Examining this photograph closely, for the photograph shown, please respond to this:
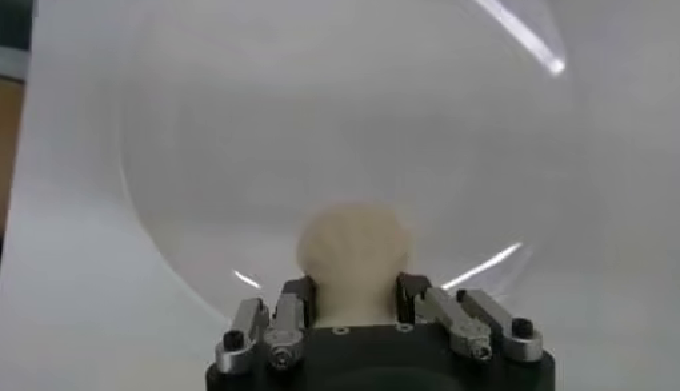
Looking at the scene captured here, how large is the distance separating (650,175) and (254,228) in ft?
1.009

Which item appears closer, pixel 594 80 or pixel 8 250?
pixel 8 250

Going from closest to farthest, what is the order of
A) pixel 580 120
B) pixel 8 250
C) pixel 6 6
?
pixel 8 250 < pixel 580 120 < pixel 6 6

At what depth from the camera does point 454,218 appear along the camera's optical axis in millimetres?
327

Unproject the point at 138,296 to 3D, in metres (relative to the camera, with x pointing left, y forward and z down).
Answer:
(0.146, 0.315, 0.073)

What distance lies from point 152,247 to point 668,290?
15.54 inches

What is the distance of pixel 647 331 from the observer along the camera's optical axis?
34.7 cm

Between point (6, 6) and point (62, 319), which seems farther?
point (6, 6)

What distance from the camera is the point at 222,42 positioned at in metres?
0.304

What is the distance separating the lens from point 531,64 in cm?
32.1

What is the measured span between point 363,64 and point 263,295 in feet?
0.594

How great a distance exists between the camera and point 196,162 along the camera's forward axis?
1.015ft

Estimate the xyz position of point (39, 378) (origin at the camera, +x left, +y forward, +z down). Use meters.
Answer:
(0.215, 0.311, 0.130)

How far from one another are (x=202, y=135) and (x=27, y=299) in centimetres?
17.0

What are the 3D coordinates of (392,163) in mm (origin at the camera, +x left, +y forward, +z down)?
(-38, 324, -24)

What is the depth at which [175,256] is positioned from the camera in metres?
0.309

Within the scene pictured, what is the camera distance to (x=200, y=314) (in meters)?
0.320

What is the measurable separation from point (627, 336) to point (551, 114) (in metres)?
0.185

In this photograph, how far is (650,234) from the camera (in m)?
0.344

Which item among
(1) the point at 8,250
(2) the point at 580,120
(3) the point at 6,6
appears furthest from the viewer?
(3) the point at 6,6

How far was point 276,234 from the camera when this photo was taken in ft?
1.042

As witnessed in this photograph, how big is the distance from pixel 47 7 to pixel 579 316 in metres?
0.453
